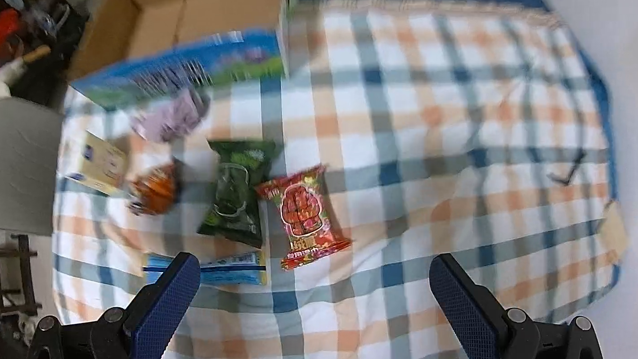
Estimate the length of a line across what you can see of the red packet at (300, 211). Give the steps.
Physical size ≈ 11.4 cm
Edge pixels: (288, 176), (318, 258)
Size in the image = √((318 - 288)² + (258 - 176)²) = 87 px
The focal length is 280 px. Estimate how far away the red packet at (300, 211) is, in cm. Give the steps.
Depth = focal length · physical size / size in the image = 280 · 11.4 / 87 = 36.7 cm
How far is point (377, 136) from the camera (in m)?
0.378
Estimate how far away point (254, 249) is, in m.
0.352
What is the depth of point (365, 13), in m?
0.423
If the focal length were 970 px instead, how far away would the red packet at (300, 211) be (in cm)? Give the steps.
Depth = focal length · physical size / size in the image = 970 · 11.4 / 87 = 127.1 cm
